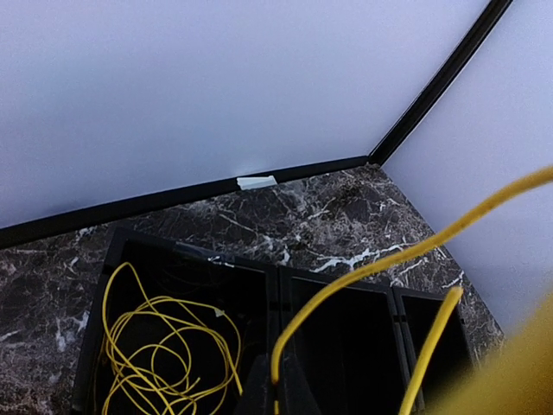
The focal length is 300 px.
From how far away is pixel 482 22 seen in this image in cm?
39.9

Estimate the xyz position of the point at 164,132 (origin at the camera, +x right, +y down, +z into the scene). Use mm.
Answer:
(-102, -74, 272)

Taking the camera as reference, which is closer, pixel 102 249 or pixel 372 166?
pixel 102 249

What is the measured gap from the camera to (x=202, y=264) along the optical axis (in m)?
0.199

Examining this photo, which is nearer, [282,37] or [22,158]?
[22,158]

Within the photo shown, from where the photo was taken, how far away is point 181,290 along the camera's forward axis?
0.224 m

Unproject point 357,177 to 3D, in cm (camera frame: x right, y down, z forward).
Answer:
(16.1, -5.7, 52.5)

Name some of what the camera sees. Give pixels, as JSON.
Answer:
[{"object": "yellow strand", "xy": [501, 199]}]

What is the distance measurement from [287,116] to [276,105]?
3.4 centimetres

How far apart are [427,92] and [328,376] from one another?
22.38 inches

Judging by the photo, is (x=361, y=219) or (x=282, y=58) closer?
(x=282, y=58)

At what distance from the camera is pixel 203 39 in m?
0.213

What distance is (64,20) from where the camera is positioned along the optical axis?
0.435 feet

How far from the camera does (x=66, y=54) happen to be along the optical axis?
0.497ft

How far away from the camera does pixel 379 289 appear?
0.818ft

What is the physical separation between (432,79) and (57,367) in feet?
2.388

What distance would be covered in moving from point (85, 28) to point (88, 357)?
0.667ft

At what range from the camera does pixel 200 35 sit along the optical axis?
8.16 inches
